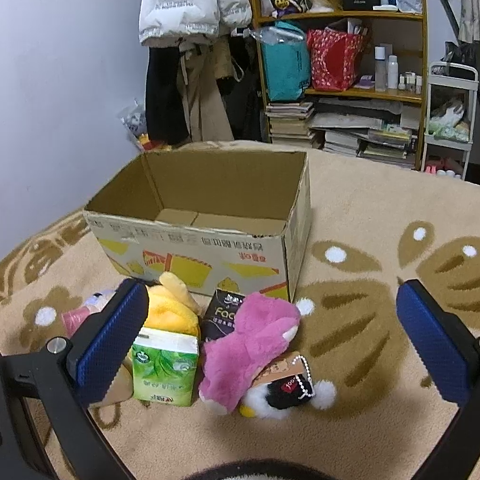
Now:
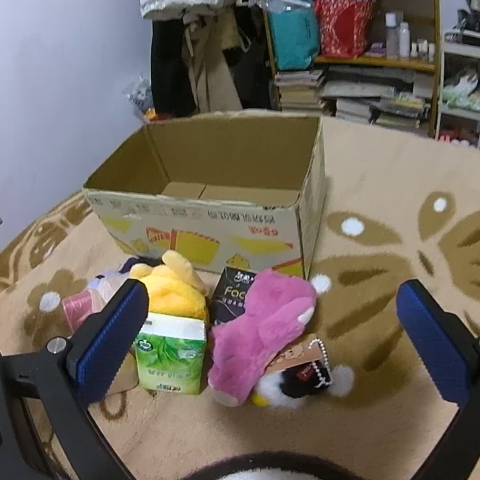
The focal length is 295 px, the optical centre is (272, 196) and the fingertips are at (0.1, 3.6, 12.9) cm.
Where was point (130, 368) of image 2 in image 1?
[126, 379]
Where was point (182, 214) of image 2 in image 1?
[178, 239]
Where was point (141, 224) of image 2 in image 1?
[138, 247]
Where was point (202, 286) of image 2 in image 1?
[195, 305]
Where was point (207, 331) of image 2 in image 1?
[199, 347]
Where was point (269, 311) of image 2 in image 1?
[256, 329]
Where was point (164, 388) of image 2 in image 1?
[158, 399]
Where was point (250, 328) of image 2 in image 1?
[239, 343]
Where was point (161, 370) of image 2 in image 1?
[155, 381]
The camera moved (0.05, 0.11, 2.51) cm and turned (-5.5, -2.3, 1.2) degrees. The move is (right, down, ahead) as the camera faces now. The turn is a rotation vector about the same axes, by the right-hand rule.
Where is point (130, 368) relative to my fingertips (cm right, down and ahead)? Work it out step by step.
Same point in image 1: (126, 379)
Lens distortion: too large to triangulate
Estimated depth ≈ 21.4 cm
Right of the camera ≈ -13.0 cm
Down from the camera ≈ 15.7 cm
Offset = (right, down, depth) - fingertips = (-13.0, 15.7, 21.4) - (0.1, 3.6, 12.9) = (-13.1, 12.1, 8.5) cm
Between the fingers? no
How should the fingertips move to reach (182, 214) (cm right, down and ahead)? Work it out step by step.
Same point in image 1: (178, 239)
Lens distortion: too large to triangulate
Estimated depth ≈ 24.6 cm
Right of the camera ≈ -7.8 cm
Down from the camera ≈ 1.5 cm
Offset = (right, down, depth) - fingertips = (-7.8, 1.5, 24.6) - (0.1, 3.6, 12.9) = (-7.9, -2.1, 11.7) cm
Between the fingers? no
